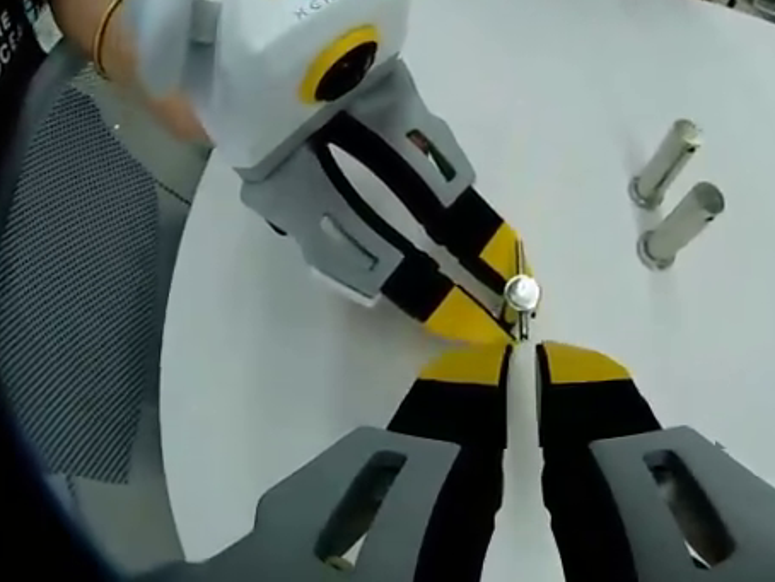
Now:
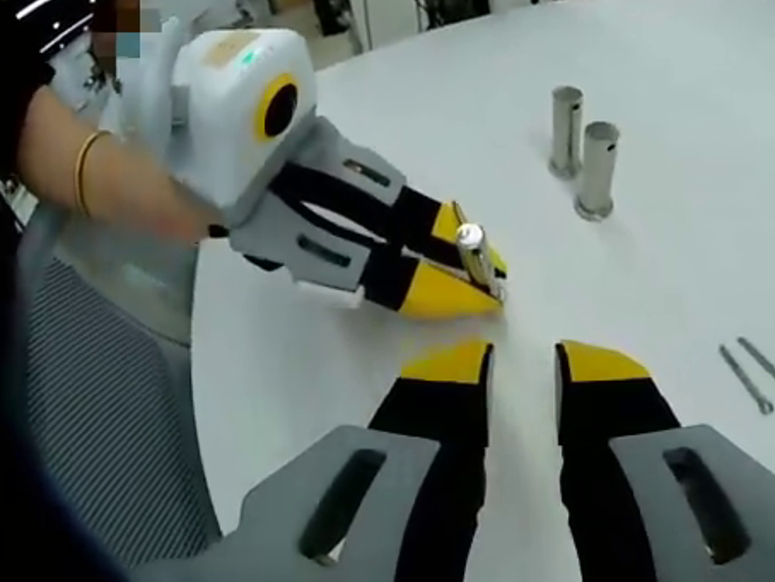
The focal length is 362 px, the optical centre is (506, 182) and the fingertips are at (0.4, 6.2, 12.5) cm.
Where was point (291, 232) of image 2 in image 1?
[316, 207]
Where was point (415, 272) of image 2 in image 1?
[446, 296]
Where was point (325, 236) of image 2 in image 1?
[355, 222]
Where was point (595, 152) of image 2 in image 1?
[690, 213]
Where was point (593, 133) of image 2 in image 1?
[699, 197]
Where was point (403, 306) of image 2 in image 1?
[426, 322]
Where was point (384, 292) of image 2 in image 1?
[408, 299]
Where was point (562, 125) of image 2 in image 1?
[666, 158]
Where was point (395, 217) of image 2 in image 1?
[445, 219]
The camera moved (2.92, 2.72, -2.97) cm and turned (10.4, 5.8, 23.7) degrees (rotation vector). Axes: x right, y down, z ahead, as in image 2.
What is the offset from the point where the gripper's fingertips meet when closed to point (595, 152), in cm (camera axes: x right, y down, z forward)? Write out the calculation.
In image 1: (690, 213)
Lens distortion: too large to triangulate
Depth by eye ≈ 19.7 cm
Right of the camera = (x − centre x) × depth / focal length = (595 − 506) × 19.7 / 362 = 4.8 cm
Down from the camera = (y − centre y) × depth / focal length = (152 − 182) × 19.7 / 362 = -1.6 cm
Offset = (right, down, depth) − fingertips = (4.8, -1.6, 19.7) − (0.4, 6.2, 12.5) = (4.4, -7.8, 7.2) cm
Would closing now pinch that exact spot? no
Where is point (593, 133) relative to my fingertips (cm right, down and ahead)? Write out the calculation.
In image 1: (699, 197)
Lens distortion: too large to triangulate
Depth by eye ≈ 19.3 cm
Right of the camera = (x − centre x) × depth / focal length = (593 − 506) × 19.3 / 362 = 4.6 cm
Down from the camera = (y − centre y) × depth / focal length = (133 − 182) × 19.3 / 362 = -2.6 cm
Offset = (right, down, depth) − fingertips = (4.6, -2.6, 19.3) − (0.4, 6.2, 12.5) = (4.2, -8.8, 6.8) cm
Would closing now pinch that exact spot? no
